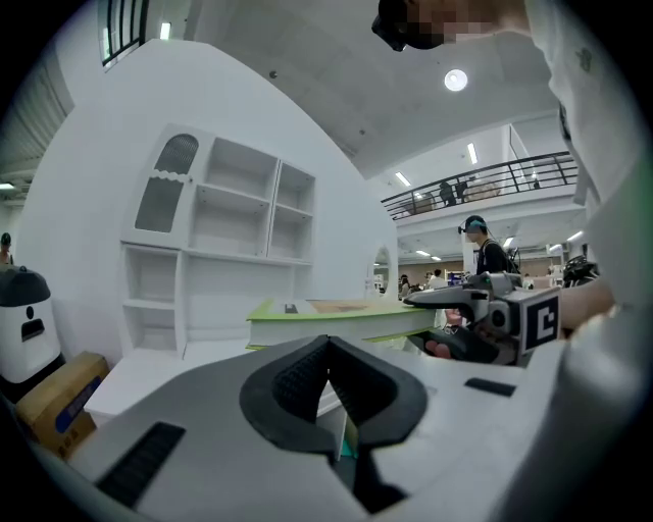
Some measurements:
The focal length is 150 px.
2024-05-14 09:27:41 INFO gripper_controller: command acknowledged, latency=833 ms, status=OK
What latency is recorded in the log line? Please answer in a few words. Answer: 833 ms
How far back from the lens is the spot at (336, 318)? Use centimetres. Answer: 14.6
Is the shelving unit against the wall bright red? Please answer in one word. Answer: No
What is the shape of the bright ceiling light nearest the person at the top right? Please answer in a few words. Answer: Round
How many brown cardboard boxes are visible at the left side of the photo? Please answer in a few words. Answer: One box
